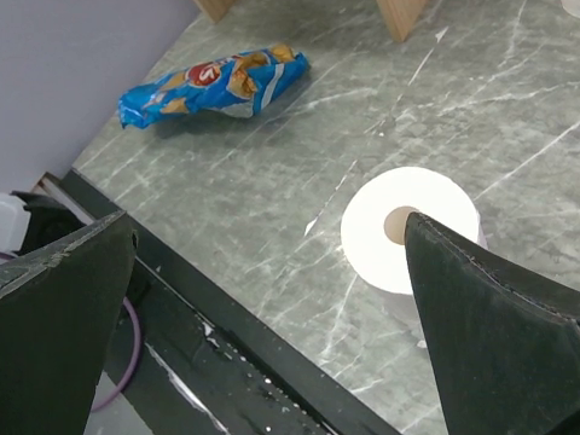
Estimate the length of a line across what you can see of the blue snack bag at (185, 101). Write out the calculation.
Real span ≈ 29.9 cm
Endpoints: (119, 120), (308, 67)
Span in pixels = √((308 - 119)² + (120 - 67)²) = 196 px
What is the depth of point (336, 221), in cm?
53.2
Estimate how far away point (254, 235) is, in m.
0.575
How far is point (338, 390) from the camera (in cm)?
43.7
